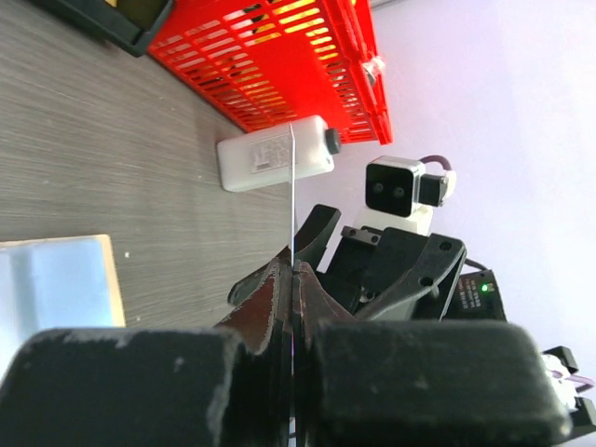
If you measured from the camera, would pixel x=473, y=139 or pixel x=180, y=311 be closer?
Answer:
pixel x=180, y=311
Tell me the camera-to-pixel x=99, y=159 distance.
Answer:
13.1in
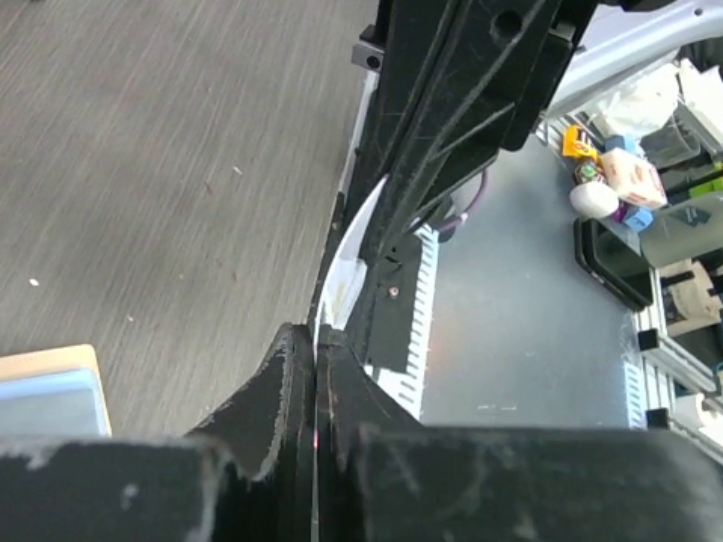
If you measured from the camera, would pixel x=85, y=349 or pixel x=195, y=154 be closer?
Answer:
pixel x=85, y=349
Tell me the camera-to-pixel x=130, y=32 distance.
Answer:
17.8in
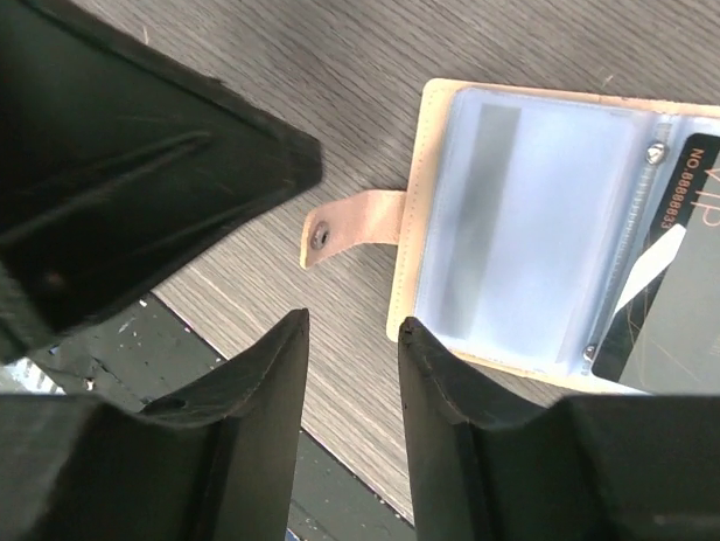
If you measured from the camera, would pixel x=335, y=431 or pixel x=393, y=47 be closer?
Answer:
pixel x=393, y=47
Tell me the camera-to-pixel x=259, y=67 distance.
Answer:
7.3in
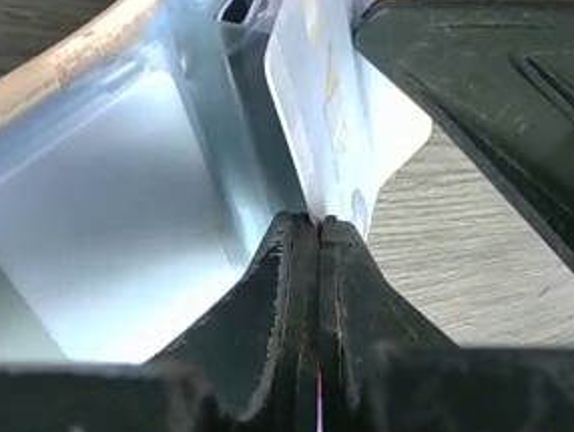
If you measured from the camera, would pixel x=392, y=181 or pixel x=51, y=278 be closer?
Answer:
pixel x=51, y=278
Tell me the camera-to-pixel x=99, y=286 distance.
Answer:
5.9in
